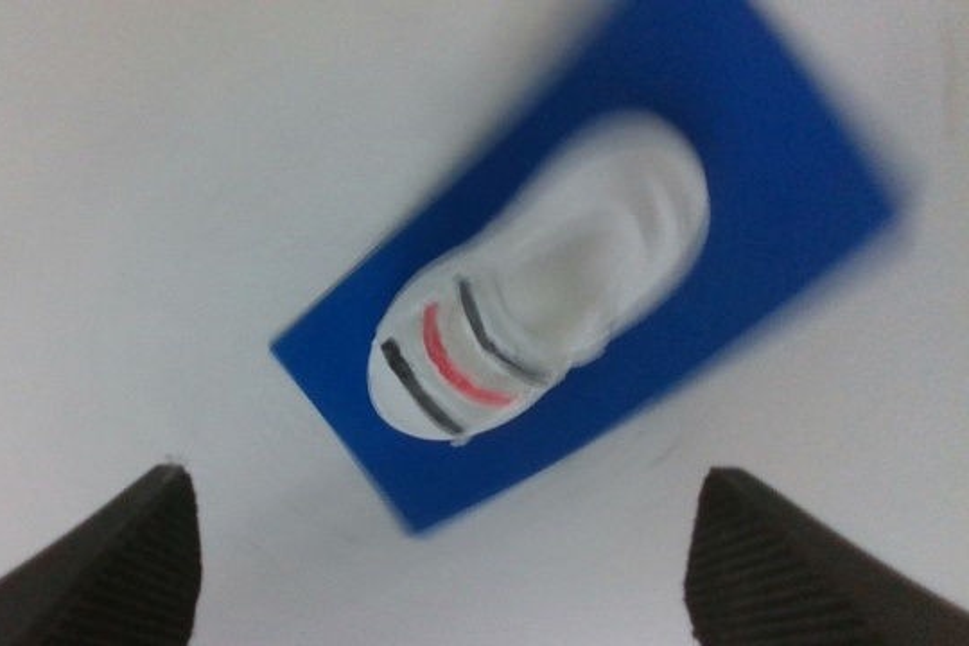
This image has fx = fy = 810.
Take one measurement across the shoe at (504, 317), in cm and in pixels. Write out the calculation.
Actual size ≈ 12.9 cm
Edges: (383, 417), (698, 159)
Size in the image = √((698 − 383)² + (417 − 159)²) = 407 px
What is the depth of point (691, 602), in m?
0.119
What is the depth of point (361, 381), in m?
0.302
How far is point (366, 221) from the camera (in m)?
0.287
